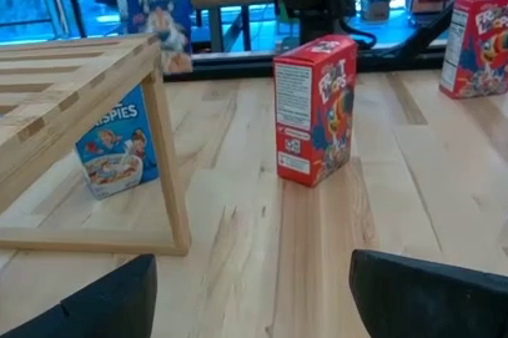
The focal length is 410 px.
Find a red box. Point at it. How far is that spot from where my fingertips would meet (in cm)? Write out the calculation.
Where the fingertips would meet: at (252, 271), depth: about 11.0 cm
Red box: at (313, 111), depth: about 36.2 cm
Ahead = object depth - fingertip depth = 36.2 - 11.0 = 25.2 cm
Right of the fingertips: about 7.9 cm
Down from the fingertips: about -9.9 cm
Total distance = sqrt(ahead^2 + right^2 + down^2) = sqrt(25.2^2 + 7.9^2 + (-9.9)^2) = 28.2 cm
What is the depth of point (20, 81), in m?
0.188
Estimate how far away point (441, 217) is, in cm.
34.5
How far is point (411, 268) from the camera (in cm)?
8.1
